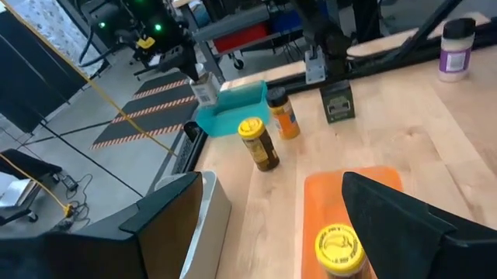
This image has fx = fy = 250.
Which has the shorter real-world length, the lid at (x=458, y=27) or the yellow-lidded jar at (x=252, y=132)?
lid
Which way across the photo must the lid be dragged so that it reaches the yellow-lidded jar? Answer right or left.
left
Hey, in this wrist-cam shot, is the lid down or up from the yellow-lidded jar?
up
